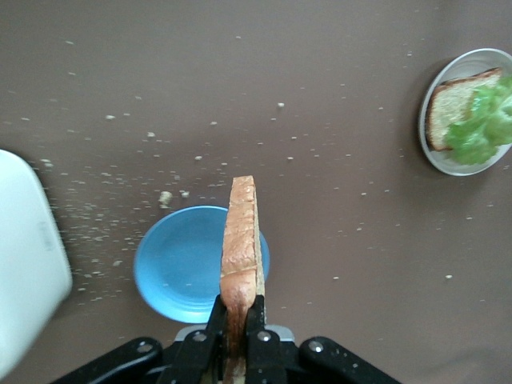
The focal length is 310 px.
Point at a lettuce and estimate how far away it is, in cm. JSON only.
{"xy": [474, 138], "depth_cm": 48.0}
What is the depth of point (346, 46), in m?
0.443
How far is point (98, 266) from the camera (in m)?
0.456
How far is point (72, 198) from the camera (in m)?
0.421
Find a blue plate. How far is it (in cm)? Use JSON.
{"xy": [177, 268], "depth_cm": 48.1}
